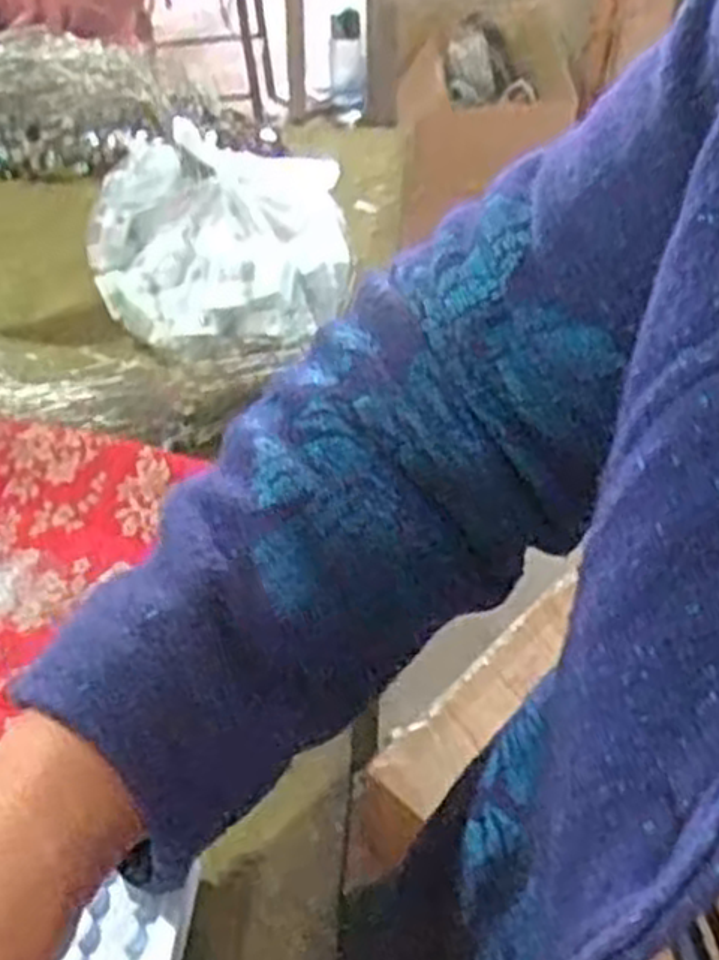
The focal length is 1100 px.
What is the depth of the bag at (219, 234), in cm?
59.6
